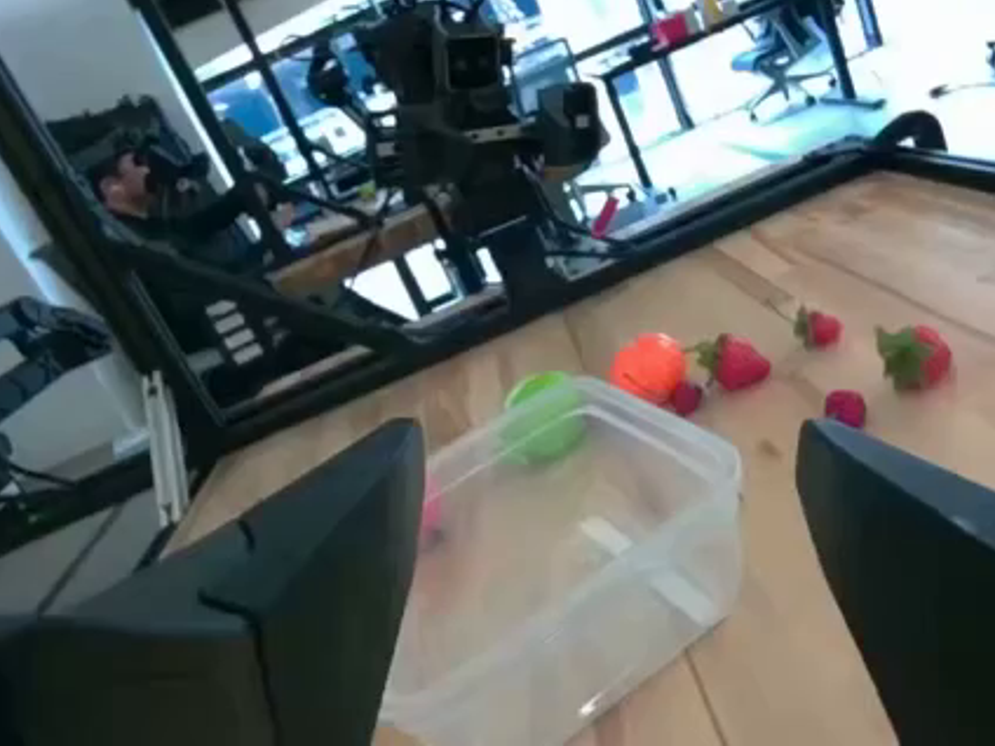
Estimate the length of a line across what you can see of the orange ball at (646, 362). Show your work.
Real span ≈ 4.5 cm
Opposite edges: (621, 350), (682, 380)
Apparent span = √((682 − 621)² + (380 − 350)²) = 68 px
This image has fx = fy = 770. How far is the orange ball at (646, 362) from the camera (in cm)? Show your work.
Distance from the camera = focal length × real span ÷ apparent span = 770 × 4.5 ÷ 68 = 51.0 cm
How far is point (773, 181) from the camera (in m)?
0.808
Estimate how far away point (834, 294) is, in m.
0.549
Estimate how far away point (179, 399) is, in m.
0.715
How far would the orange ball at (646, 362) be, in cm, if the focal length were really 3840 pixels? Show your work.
Distance from the camera = focal length × real span ÷ apparent span = 3840 × 4.5 ÷ 68 = 254.1 cm
